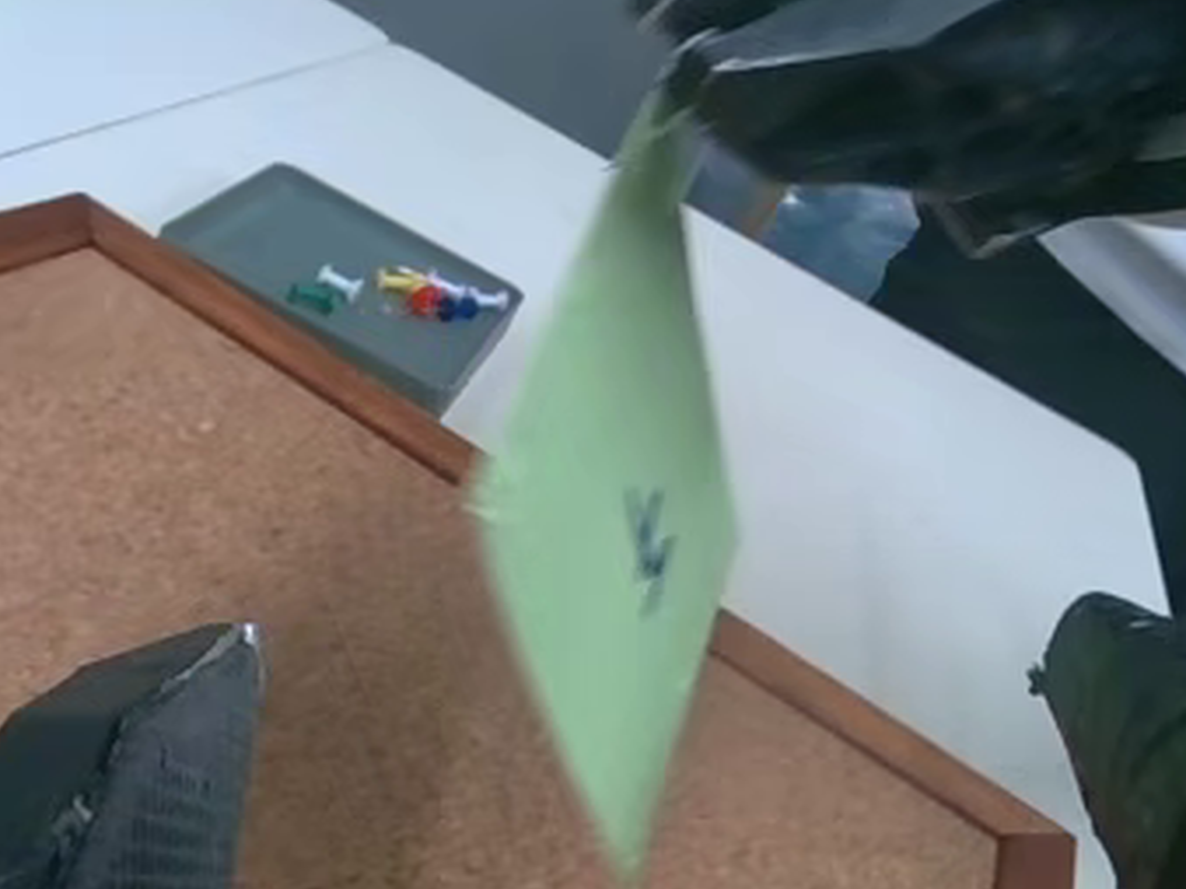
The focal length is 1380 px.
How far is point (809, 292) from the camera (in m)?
0.651
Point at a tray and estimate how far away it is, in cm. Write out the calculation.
Pixel: (264, 232)
Edge pixels: (223, 191), (483, 356)
Apparent size = sqrt((483 - 223)^2 + (356 - 191)^2) = 308 px
Actual size: about 9.5 cm
Distance = focal length * actual size / apparent size = 1380 * 9.5 / 308 = 42.6 cm
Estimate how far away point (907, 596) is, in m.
0.416
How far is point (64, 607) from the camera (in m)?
0.240
